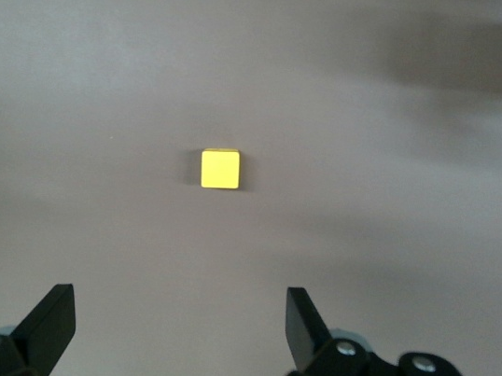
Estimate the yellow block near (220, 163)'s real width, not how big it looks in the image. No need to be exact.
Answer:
5cm
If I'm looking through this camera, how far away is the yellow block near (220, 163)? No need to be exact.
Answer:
49cm
